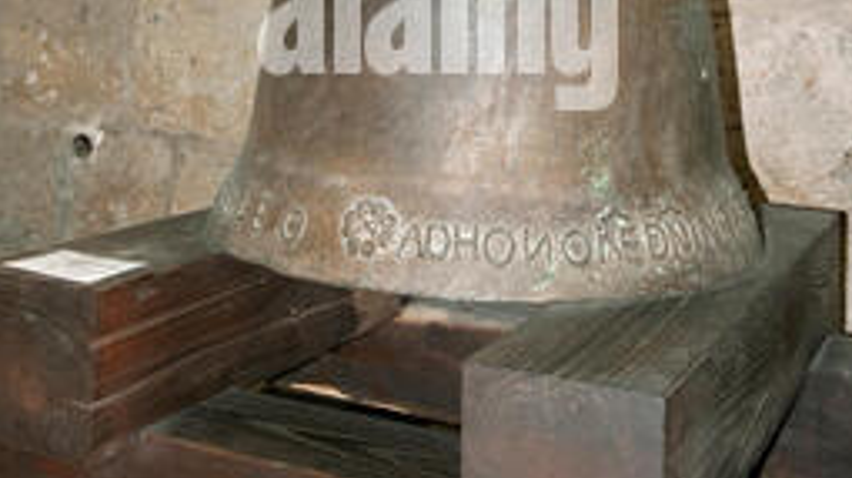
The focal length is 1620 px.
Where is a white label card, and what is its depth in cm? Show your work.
Position in the image: (75, 265)
Endpoints: (5, 265), (145, 265)
Apparent span = 145 − 5 = 140 px
True span ≈ 18.3 cm
Depth = focal length × true span / apparent span = 1620 × 18.3 / 140 = 211.8 cm
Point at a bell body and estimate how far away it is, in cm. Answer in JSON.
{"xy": [509, 125], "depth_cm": 204.2}
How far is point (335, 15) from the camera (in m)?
2.132
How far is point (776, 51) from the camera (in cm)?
294.2
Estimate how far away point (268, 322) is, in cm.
234.5
